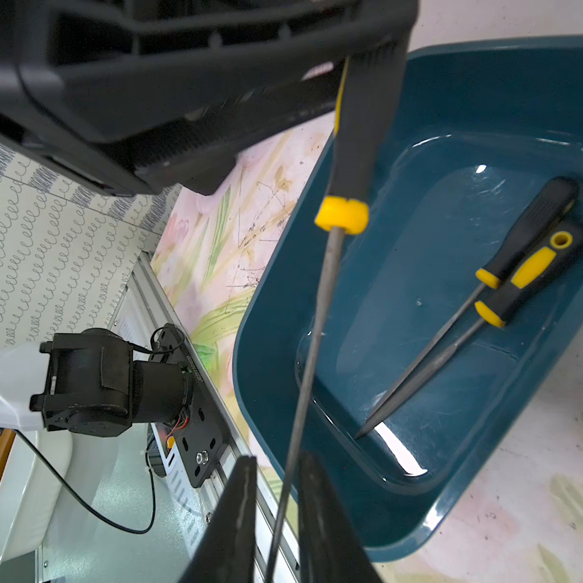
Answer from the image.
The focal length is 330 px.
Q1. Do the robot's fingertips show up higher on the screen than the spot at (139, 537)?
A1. Yes.

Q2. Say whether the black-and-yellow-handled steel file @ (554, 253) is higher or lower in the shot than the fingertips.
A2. The black-and-yellow-handled steel file @ (554, 253) is higher in the shot.

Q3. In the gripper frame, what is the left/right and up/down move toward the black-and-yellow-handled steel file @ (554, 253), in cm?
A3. Go 14.0 centimeters to the right and 2.8 centimeters up.

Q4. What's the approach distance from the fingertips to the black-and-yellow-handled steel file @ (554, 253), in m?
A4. 0.092 meters forward.

